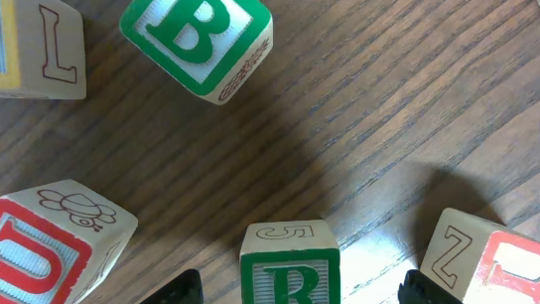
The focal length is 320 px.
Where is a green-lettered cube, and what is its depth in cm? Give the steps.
Pixel: (289, 254)
Endpoints: (241, 281), (339, 276)
Size in the image = √((339 − 241)² + (281 − 276)²) = 98 px
True size ≈ 2.9 cm
Depth = focal length × true size ÷ size in the image = 320 × 2.9 ÷ 98 = 9.5 cm
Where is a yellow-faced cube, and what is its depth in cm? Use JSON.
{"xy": [31, 26], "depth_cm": 8.6}
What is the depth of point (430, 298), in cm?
7.6
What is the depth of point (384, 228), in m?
0.13
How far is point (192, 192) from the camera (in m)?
0.12
